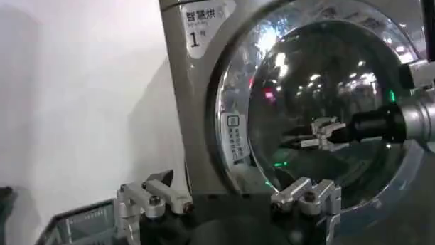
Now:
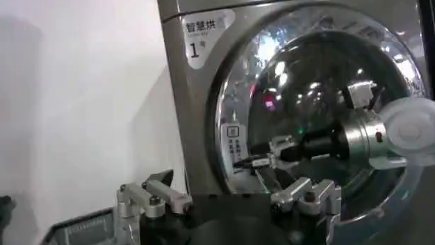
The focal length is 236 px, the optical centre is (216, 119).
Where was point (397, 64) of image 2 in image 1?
[399, 56]
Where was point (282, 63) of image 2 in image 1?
[282, 54]
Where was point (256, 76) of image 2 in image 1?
[256, 67]
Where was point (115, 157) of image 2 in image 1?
[115, 148]
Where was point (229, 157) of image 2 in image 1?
[229, 146]
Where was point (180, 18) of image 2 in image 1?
[180, 7]
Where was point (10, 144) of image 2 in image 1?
[10, 135]
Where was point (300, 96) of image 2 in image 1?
[300, 88]
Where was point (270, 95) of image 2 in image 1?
[270, 86]
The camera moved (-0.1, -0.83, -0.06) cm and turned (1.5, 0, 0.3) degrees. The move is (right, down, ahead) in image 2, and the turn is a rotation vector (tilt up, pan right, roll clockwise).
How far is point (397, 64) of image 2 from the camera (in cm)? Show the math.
Same point in image 1: (399, 56)
Lens distortion: small
With the camera's turn undone = (399, 56) rotated by (-1.5, 0, -0.3) degrees = (397, 62)
Parallax in y = 62 - 64 = -2 px, too small to triangulate
Depth: about 57.6 cm
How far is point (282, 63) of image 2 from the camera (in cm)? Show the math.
Same point in image 1: (282, 54)
Lens distortion: small
With the camera's turn undone = (282, 54) rotated by (-1.5, 0, -0.3) degrees = (281, 60)
Parallax in y = 60 - 63 = -3 px, too small to triangulate
Depth: about 54.6 cm
